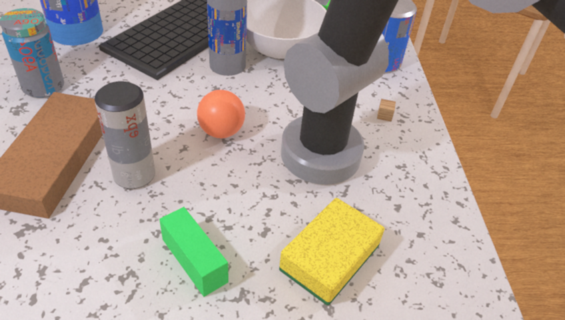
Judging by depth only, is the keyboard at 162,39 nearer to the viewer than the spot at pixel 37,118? No.
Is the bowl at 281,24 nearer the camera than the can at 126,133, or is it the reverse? The can.
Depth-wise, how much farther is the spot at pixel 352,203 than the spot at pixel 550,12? 11 inches.
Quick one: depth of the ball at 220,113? 27 inches.
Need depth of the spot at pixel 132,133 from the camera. 23 inches.
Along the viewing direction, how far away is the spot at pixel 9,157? 25 inches.
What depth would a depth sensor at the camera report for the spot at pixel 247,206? 25 inches.
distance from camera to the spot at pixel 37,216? 24 inches.
